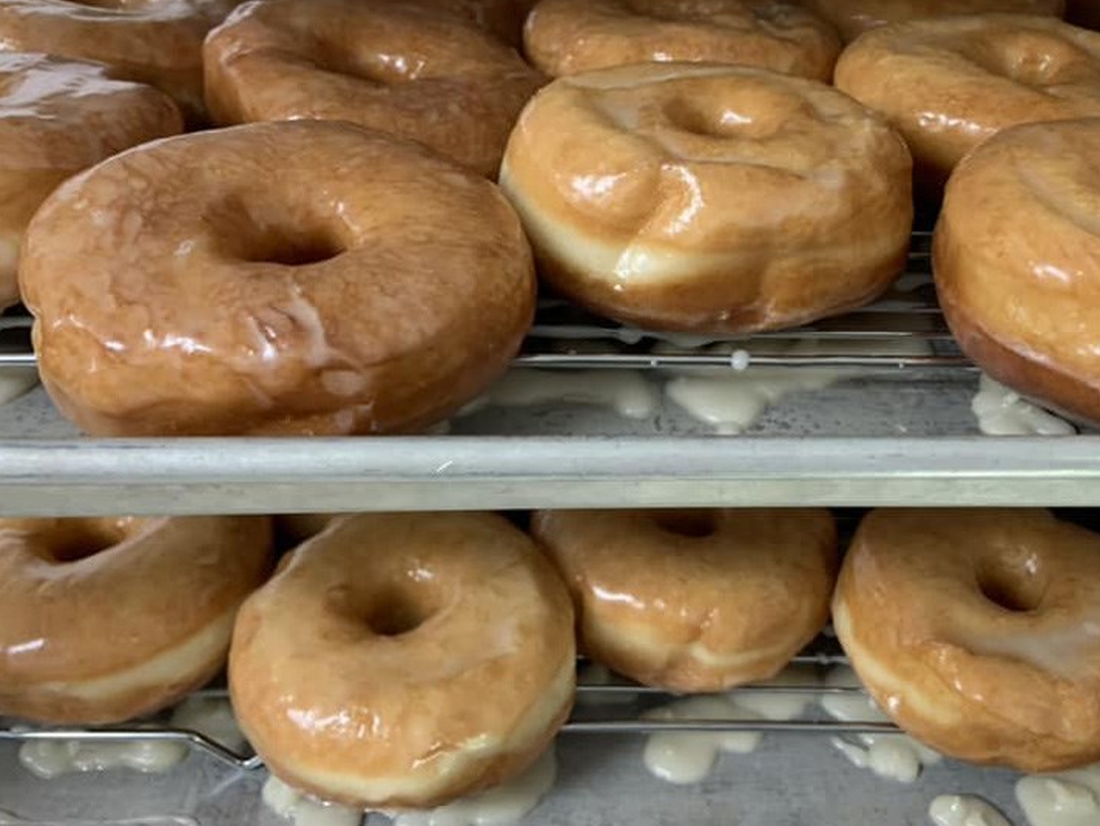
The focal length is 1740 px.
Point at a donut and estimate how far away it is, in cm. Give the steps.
Location: (273, 284)
Edge pixels: (23, 294), (533, 275)
Span in the image = √((533 - 23)² + (294 - 275)²) = 510 px
Physical span ≈ 9.8 cm
Distance from the camera = focal length × physical span / span in the image = 1740 × 9.8 / 510 = 33.4 cm
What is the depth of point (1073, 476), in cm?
32.0
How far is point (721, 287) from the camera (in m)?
0.37
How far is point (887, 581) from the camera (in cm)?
39.4
